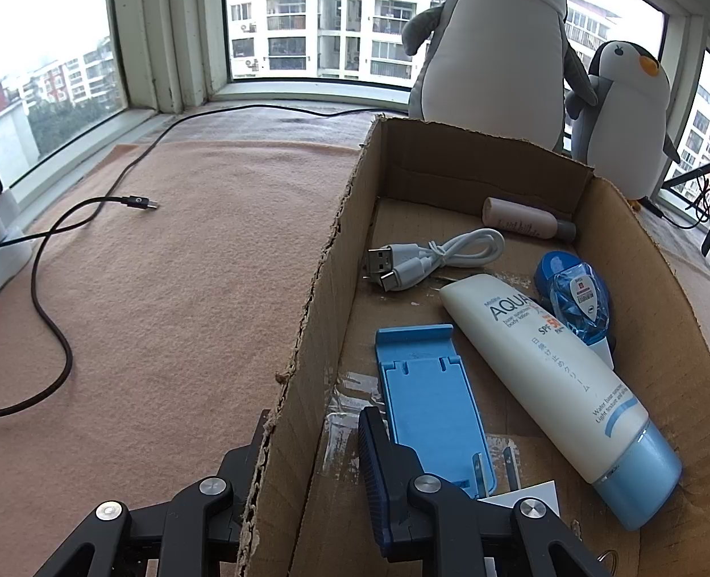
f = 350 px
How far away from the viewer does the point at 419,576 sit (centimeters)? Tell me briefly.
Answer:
Depth: 8.7 cm.
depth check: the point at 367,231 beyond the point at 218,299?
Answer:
Yes.
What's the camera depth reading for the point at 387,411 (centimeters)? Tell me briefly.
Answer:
I'd say 12.7 cm.
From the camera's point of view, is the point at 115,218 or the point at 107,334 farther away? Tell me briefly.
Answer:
Looks like the point at 115,218.
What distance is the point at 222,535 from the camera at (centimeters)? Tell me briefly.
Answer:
Approximately 5.7 cm.
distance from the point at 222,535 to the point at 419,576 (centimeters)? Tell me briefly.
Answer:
About 7.4 cm.
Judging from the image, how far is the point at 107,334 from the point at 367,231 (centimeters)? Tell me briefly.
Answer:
Roughly 16.0 cm.
